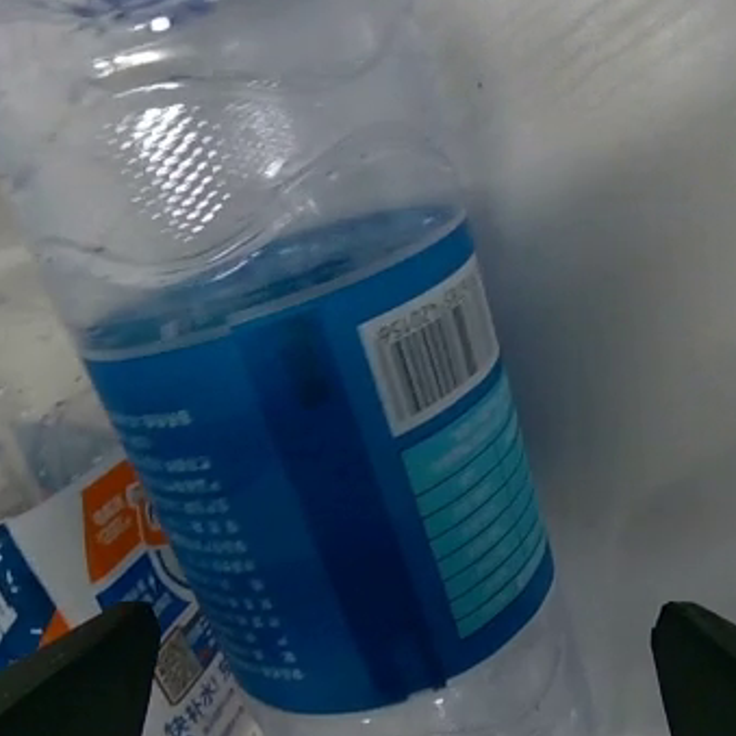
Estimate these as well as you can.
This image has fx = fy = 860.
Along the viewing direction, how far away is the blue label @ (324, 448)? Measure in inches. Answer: roughly 4.5 inches
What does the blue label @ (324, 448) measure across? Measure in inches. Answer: roughly 2.2 inches
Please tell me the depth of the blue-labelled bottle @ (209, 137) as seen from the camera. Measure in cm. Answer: roughly 10.3 centimeters
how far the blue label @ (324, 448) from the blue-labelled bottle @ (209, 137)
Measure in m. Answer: roughly 0.041 meters
